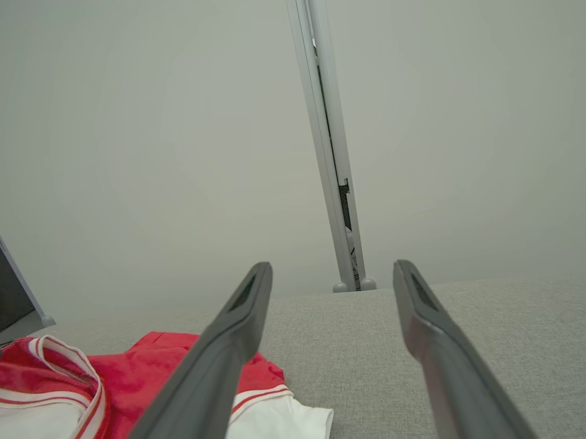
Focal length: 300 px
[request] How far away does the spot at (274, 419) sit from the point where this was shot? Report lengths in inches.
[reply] From the viewpoint of this photo, the spot at (274, 419) is 8.4 in away.
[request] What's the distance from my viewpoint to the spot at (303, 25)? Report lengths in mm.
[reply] The spot at (303, 25) sits 631 mm from the camera.
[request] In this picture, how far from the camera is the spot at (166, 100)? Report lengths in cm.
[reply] From the viewpoint of this photo, the spot at (166, 100) is 73.2 cm away.
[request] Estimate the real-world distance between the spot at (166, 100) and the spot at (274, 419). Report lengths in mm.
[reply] The real-world distance between the spot at (166, 100) and the spot at (274, 419) is approximately 715 mm.
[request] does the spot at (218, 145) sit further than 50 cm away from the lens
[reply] Yes
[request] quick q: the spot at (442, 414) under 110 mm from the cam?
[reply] Yes
